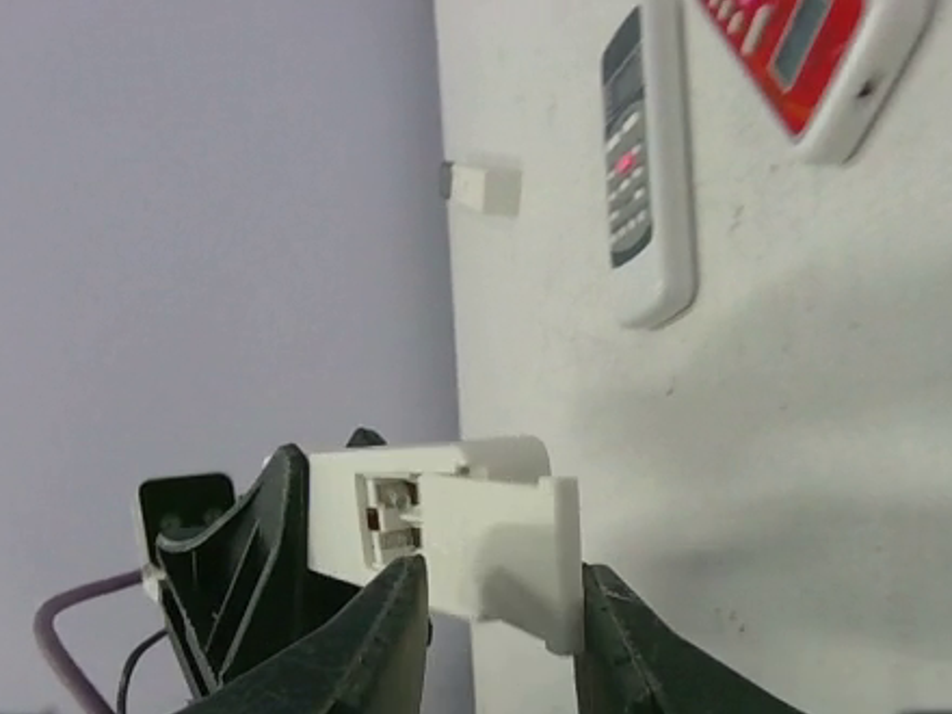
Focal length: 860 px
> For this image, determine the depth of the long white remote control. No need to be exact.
Roughly 35 centimetres from the viewpoint.
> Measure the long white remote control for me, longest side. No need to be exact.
About 13 centimetres, I think.
